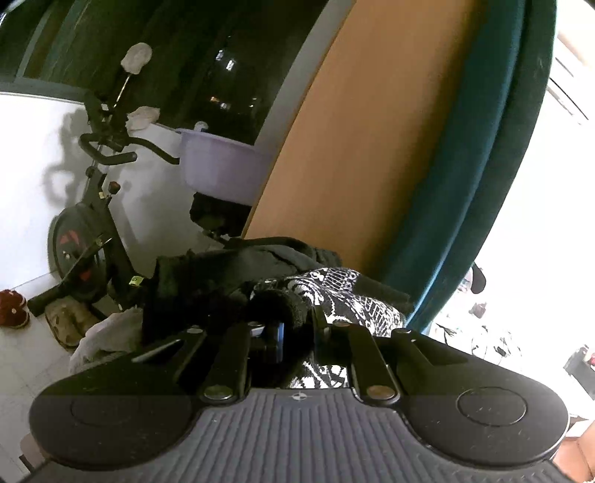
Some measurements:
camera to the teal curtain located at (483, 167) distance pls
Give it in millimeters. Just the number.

381

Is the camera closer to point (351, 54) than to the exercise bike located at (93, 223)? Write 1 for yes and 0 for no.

1

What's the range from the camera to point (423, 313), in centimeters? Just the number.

46

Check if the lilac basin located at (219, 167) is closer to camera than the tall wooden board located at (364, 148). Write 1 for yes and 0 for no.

0

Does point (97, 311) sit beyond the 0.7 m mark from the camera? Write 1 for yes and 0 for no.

1

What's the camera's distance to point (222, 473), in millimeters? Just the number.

35

